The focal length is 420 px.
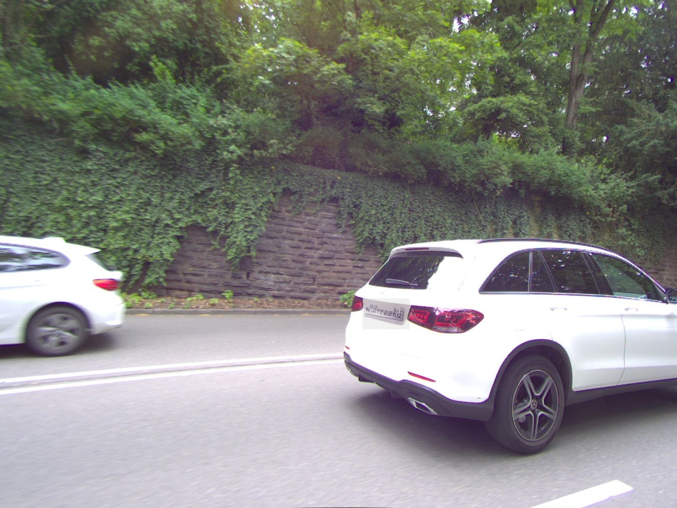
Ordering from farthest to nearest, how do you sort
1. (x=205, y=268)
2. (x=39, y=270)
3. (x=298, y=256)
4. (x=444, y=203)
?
(x=444, y=203) > (x=298, y=256) > (x=205, y=268) > (x=39, y=270)

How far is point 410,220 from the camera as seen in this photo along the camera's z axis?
1261 centimetres

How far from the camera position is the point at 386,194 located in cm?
1237

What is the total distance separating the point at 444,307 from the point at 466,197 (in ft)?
37.4

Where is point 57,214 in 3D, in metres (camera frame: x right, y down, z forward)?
(-6.04, -0.81, 9.12)

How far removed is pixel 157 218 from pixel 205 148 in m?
2.12

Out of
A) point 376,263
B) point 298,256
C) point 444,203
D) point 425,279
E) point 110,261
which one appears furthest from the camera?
point 444,203

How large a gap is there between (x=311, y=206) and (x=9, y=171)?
22.0 ft

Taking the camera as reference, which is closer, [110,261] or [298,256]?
[110,261]

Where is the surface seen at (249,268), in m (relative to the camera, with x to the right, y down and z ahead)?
(-2.35, 0.37, 11.04)

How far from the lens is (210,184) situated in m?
10.7

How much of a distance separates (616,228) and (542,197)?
11.0 feet

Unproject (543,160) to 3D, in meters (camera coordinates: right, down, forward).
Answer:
(6.85, -3.00, 13.79)

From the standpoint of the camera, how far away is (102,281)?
5.62m

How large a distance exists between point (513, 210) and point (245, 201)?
356 inches

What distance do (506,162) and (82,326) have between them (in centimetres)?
1205

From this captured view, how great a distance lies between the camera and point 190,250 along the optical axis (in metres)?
10.4

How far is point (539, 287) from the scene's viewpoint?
131 inches

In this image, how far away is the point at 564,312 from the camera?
3.37 m

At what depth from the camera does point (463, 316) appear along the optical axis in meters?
2.92

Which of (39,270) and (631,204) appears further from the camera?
(631,204)

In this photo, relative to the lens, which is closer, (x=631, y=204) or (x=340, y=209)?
(x=340, y=209)

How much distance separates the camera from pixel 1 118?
348 inches
